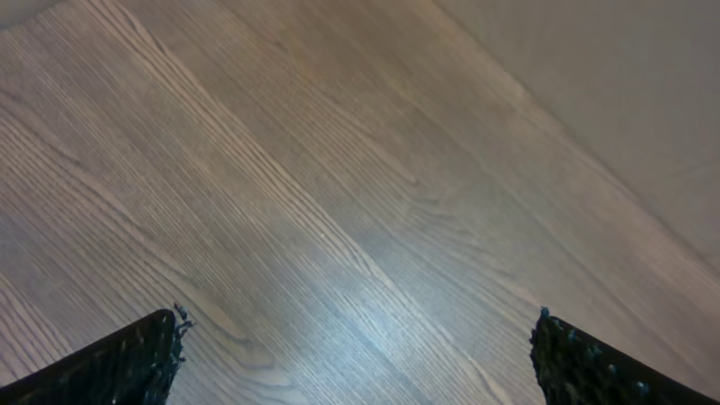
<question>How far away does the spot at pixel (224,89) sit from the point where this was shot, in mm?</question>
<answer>469 mm</answer>
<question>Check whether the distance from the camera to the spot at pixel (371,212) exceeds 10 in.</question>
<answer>yes</answer>
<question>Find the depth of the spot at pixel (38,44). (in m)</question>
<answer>0.432 m</answer>
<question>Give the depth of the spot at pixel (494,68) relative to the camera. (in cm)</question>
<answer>58.0 cm</answer>
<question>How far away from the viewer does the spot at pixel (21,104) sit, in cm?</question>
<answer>41.0 cm</answer>
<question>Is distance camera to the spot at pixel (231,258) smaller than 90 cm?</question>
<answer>yes</answer>
